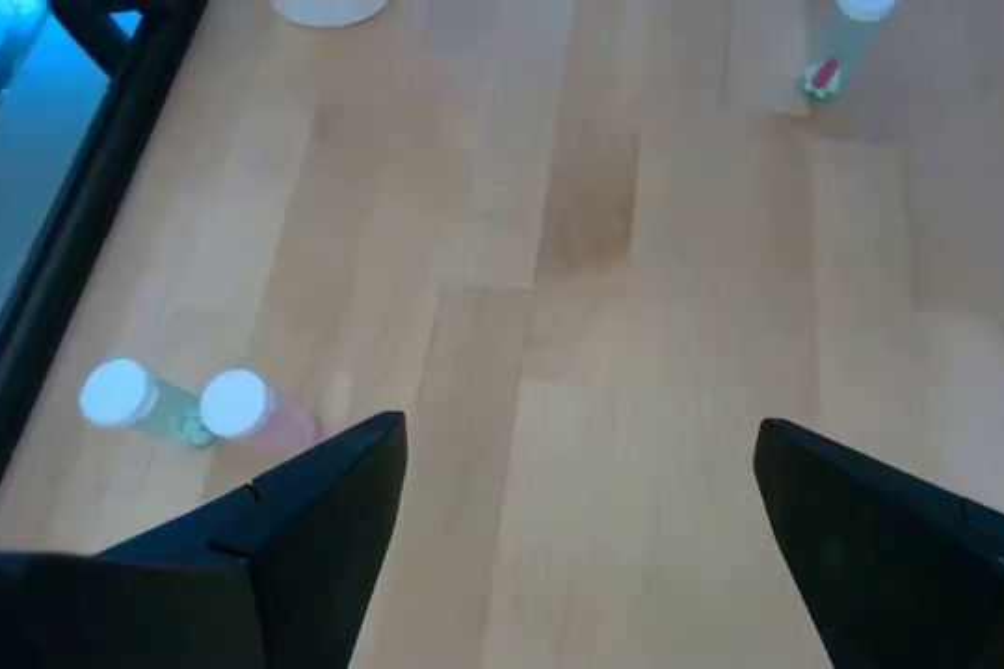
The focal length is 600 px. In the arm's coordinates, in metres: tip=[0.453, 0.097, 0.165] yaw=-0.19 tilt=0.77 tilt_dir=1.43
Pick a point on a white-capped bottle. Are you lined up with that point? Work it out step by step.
White-capped bottle: pixel (132, 400)
Spot straight below the gripper: (573, 543)
Gap right in the picture ≈ -0.171 m
Gap up in the picture ≈ 0.048 m
Picture right, in the arm's axes = (cos(yaw), sin(yaw)) = (cos(-0.19), sin(-0.19)) = (0.982, -0.189)
Picture up, in the arm's axes = (-sin(yaw), cos(yaw)) = (0.189, 0.982)
Move = gap right × picture right + gap up × picture up = -0.171 × (0.982, -0.189) + 0.048 × (0.189, 0.982) = (-0.159, 0.079) m
New position = tip + move = (0.453, 0.097) + (-0.159, 0.079) = (0.294, 0.176) m
Length of the move = √((-0.159)² + 0.079²) = 0.178 m
Lined up (within 0.02 m)? 0.178 ≥ 0.02, so no
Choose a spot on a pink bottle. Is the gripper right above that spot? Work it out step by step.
Pink bottle: pixel (251, 417)
Spot straight below the gripper: (573, 543)
Gap right in the picture ≈ -0.122 m
Gap up in the picture ≈ 0.041 m
Picture right, in the arm's axes = (cos(yaw), sin(yaw)) = (cos(-0.19), sin(-0.19)) = (0.982, -0.189)
Picture up, in the arm's axes = (-sin(yaw), cos(yaw)) = (0.189, 0.982)
Move = gap right × picture right + gap up × picture up = -0.122 × (0.982, -0.189) + 0.041 × (0.189, 0.982) = (-0.112, 0.063) m
New position = tip + move = (0.453, 0.097) + (-0.112, 0.063) = (0.341, 0.160) m
Length of the move = √((-0.112)² + 0.063²) = 0.129 m
Lined up (within 0.02 m)? 0.129 ≥ 0.02, so no
